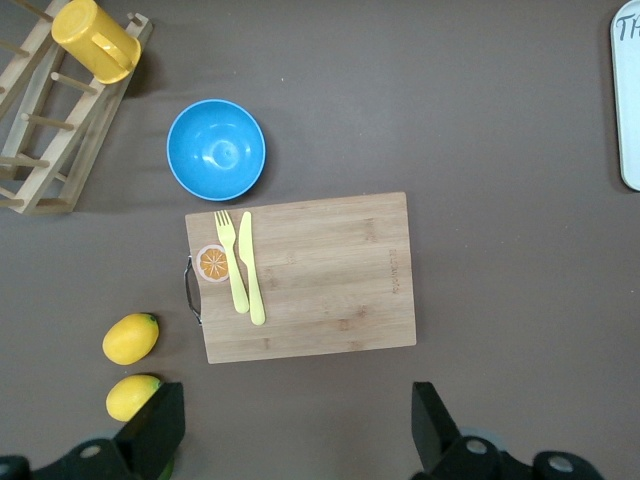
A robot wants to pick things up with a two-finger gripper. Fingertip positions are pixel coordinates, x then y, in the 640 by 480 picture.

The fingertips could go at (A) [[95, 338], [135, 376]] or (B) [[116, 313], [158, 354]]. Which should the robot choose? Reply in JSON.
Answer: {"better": "B", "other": "slips"}

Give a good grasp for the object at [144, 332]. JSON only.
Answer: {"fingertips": [[117, 314], [152, 357]]}

